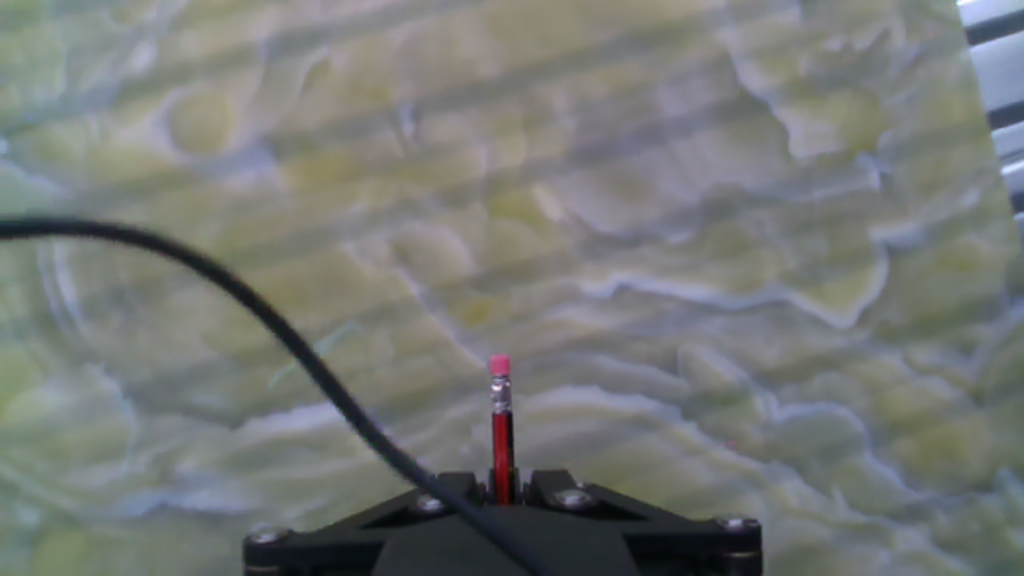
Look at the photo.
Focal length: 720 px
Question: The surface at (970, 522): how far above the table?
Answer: ~0 mm

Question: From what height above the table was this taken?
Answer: ~306 mm

